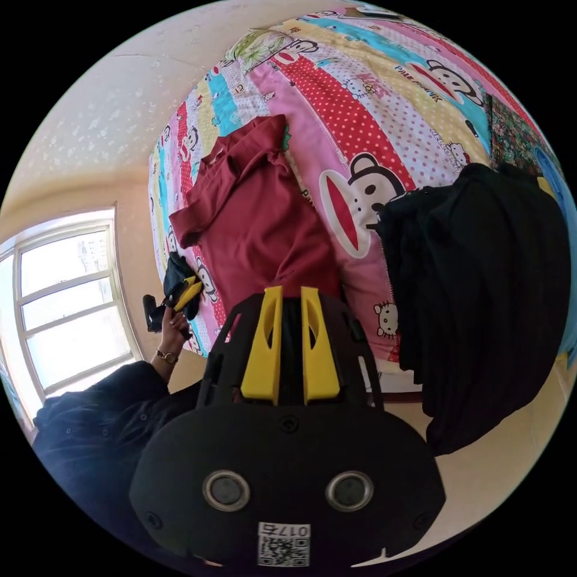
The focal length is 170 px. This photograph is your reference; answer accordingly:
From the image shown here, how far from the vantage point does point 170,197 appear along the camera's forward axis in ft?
2.251

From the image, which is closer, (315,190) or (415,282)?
(415,282)

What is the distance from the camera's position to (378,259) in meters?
0.289

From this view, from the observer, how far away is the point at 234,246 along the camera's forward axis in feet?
1.526

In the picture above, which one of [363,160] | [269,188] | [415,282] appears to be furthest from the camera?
[269,188]

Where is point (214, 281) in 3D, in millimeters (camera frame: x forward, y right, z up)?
(548, -250, 47)

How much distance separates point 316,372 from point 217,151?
686 mm

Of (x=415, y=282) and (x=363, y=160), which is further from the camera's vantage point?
(x=363, y=160)

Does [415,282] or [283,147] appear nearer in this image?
[415,282]

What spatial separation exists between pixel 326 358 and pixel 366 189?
32.7 centimetres

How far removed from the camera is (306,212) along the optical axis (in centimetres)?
33.3

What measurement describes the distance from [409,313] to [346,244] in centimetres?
17.8

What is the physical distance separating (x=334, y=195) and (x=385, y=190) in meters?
0.103

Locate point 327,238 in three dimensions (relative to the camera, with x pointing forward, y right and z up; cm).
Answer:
(33.0, 8.5, 11.8)

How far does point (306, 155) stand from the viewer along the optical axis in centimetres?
30.4

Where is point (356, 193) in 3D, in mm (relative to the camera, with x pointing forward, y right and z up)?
(274, 134, 198)

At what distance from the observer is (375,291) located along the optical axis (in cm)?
30.6

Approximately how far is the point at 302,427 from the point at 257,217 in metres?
0.445

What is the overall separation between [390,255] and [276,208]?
274mm

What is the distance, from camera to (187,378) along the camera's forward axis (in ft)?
4.441

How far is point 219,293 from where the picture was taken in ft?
1.909

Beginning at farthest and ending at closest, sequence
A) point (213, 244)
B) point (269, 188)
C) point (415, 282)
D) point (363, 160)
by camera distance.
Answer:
point (213, 244), point (269, 188), point (363, 160), point (415, 282)

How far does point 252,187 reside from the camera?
0.393 m
